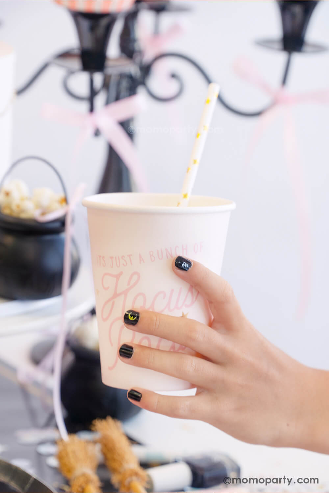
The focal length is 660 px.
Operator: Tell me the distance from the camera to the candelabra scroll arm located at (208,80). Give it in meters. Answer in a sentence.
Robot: The picture puts the candelabra scroll arm located at (208,80) at a depth of 0.536 meters.
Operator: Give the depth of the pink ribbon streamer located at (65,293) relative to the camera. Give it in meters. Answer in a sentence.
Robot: The pink ribbon streamer located at (65,293) appears at a camera distance of 0.504 meters.
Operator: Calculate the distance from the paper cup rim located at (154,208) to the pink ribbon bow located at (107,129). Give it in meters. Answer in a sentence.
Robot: The paper cup rim located at (154,208) and the pink ribbon bow located at (107,129) sit about 0.239 meters from each other.
